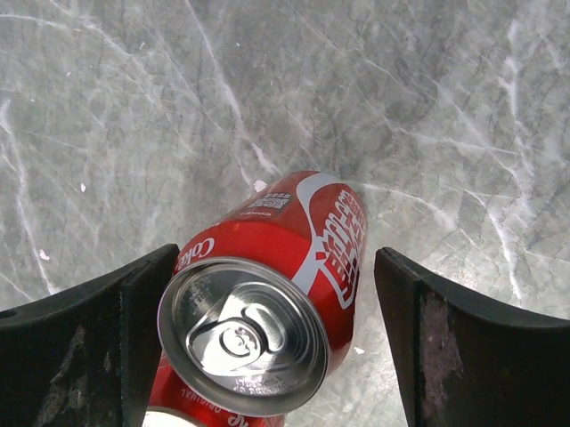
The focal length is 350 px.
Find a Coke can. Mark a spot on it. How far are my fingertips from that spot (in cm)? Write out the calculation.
Where the fingertips would meet: pixel (284, 250), depth ≈ 14.9 cm
Coke can: pixel (256, 310), depth ≈ 10.1 cm
Forward = object depth − fingertip depth = 10.1 − 14.9 = -4.8 cm
Right of the fingertips ≈ -0.7 cm
Down from the fingertips ≈ 1.2 cm
Total distance = √(forward² + right² + down²) = √((-4.8)² + (-0.7)² + 1.2²) = 5.0 cm
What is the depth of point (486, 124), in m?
0.172
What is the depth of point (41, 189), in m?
0.255
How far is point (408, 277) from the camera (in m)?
0.107
